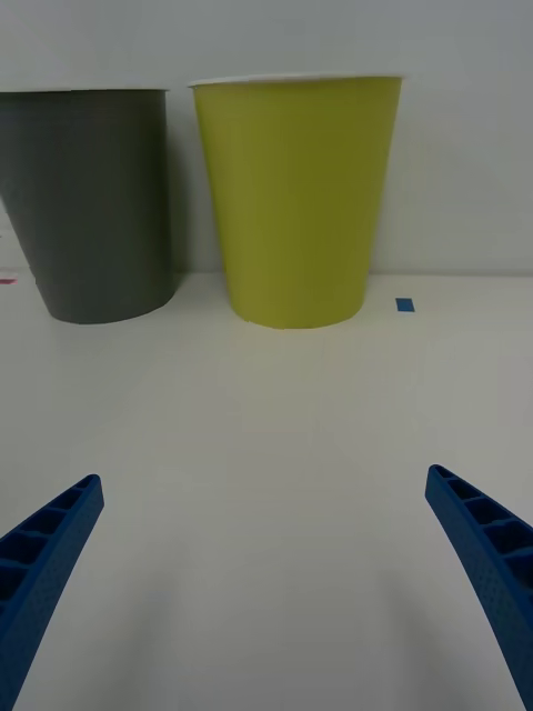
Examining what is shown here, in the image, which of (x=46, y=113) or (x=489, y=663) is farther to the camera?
(x=46, y=113)

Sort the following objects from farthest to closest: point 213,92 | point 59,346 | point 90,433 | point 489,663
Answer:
point 59,346 > point 213,92 > point 90,433 > point 489,663

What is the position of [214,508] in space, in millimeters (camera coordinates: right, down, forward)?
(-30, 92, 263)

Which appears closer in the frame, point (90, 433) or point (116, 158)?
point (90, 433)

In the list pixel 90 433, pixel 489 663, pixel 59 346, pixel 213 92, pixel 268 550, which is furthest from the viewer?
pixel 59 346

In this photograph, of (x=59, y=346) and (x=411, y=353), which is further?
(x=59, y=346)

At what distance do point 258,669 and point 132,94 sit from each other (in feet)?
1.461

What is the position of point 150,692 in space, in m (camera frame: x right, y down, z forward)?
(-0.048, 0.141, 0.180)

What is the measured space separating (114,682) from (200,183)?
1.740ft

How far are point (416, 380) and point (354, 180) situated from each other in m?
0.187

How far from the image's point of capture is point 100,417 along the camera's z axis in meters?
0.344

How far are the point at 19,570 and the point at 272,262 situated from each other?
0.363 metres

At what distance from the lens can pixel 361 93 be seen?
0.348 meters

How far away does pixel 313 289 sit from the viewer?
1.448ft

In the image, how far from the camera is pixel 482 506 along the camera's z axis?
0.127 m

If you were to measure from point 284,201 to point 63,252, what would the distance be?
0.235 metres

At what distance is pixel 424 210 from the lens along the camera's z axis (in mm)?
556

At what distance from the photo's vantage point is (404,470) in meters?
0.283

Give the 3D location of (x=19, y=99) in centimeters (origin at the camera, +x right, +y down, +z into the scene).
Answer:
(-20.6, -21.6, 36.2)

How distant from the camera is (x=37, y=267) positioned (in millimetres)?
472

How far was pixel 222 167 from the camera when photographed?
0.403 metres

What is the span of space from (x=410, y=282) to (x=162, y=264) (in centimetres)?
31.8

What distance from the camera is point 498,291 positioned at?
0.535 m
